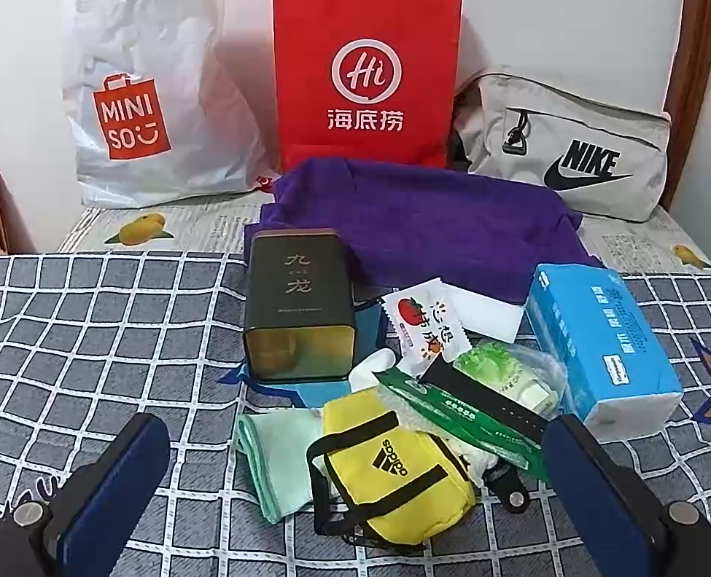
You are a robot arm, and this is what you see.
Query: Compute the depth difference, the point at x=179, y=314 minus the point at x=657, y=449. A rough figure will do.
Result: 10 centimeters
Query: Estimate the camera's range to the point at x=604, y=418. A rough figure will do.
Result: 28 centimeters
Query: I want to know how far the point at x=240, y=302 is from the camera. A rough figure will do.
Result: 39 centimeters
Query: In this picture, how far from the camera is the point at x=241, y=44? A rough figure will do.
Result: 57 centimeters
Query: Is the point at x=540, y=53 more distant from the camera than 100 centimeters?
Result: No
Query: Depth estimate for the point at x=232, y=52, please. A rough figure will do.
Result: 58 centimeters
